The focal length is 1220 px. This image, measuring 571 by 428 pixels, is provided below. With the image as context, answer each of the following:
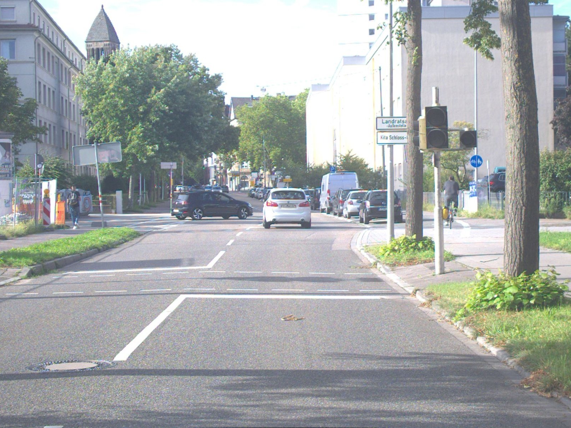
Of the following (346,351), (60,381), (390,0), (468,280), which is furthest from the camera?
(390,0)

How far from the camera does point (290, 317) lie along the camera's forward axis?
15683 mm

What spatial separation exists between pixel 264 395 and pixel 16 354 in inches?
146

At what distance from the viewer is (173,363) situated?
11265 mm

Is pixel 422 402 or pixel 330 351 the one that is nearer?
pixel 422 402

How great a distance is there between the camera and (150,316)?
15.8m

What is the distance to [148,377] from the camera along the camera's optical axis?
10.3 m

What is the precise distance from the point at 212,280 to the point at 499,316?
355 inches

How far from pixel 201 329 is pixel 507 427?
250 inches

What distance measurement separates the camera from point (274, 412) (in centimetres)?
878

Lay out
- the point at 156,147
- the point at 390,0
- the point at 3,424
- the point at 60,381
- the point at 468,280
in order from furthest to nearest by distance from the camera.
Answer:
the point at 156,147
the point at 390,0
the point at 468,280
the point at 60,381
the point at 3,424

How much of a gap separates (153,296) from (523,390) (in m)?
10.0

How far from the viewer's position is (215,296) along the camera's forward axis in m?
18.9

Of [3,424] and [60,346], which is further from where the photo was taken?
[60,346]

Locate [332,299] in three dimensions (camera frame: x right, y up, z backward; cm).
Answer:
(72, -129, -1858)

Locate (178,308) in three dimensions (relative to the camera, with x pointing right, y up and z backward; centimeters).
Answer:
(-149, -131, -1697)

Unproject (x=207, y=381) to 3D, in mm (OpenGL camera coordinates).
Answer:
(-646, -1383, -10178)

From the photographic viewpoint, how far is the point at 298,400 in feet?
30.7

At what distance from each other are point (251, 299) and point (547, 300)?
5796 millimetres

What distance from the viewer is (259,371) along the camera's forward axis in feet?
35.6

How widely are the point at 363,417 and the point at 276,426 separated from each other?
2.46 ft

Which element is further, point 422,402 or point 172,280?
point 172,280

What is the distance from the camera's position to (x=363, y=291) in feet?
66.2
